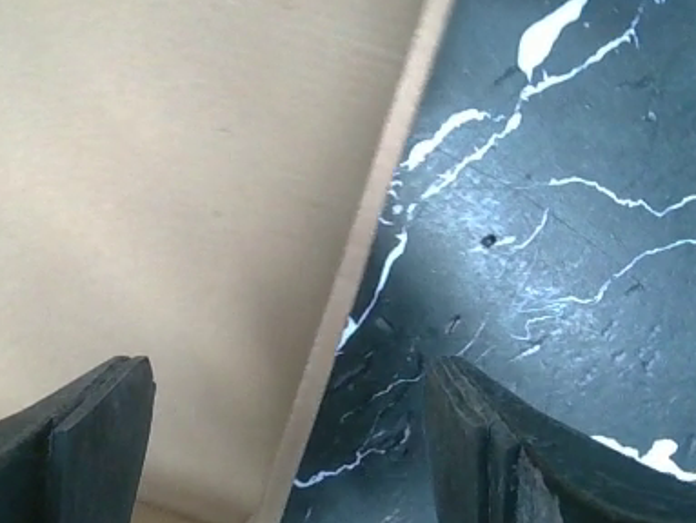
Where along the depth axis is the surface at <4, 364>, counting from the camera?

Around 21.8 centimeters.

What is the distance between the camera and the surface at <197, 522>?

The surface at <197, 522> sits about 21.4 centimeters away.

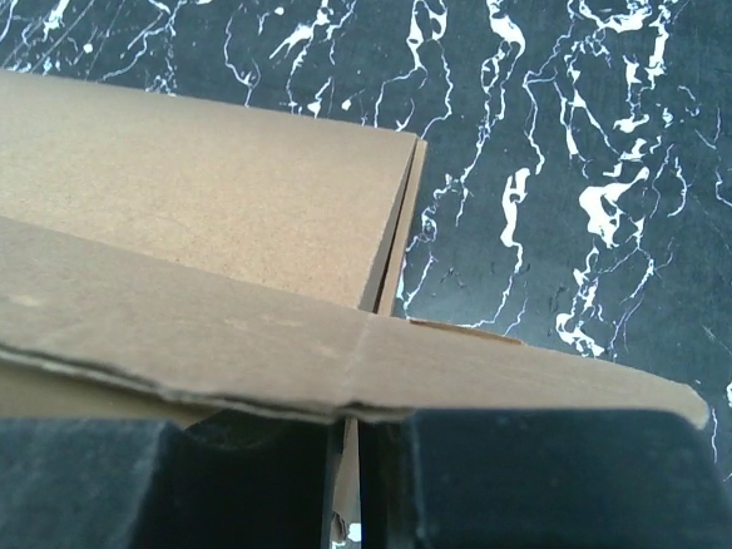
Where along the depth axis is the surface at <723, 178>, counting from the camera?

Around 29.7 centimeters.

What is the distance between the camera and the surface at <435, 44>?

The surface at <435, 44> sits about 33.3 centimeters away.

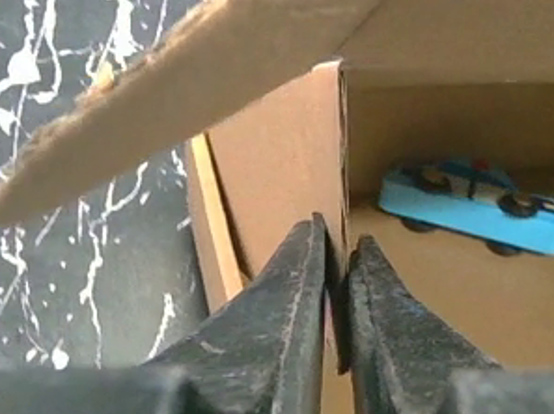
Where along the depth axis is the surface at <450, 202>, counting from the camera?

Around 31.6 centimeters.

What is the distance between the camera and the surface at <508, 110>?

The surface at <508, 110> sits about 31.2 centimeters away.

